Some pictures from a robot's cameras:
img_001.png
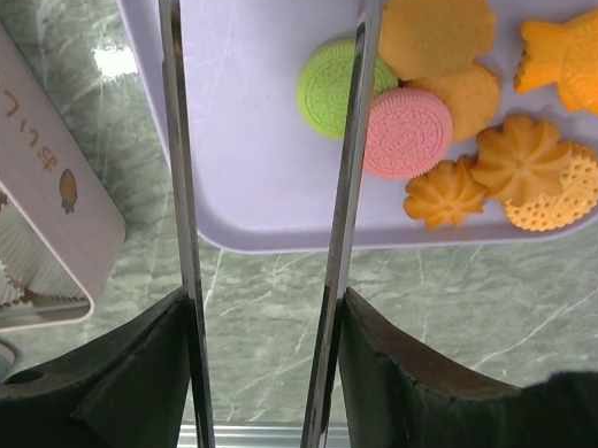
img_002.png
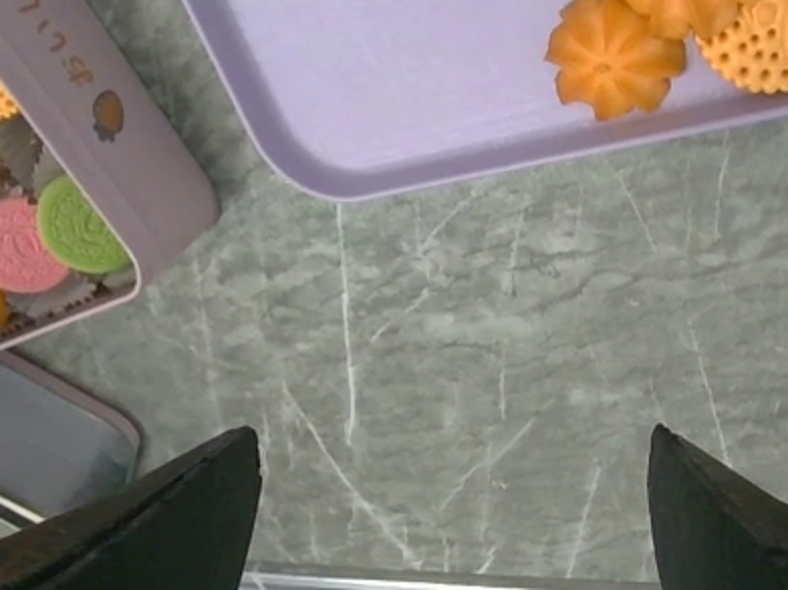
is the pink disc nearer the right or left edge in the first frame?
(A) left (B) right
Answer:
(B) right
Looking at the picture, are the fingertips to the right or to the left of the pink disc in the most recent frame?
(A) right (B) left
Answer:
(A) right
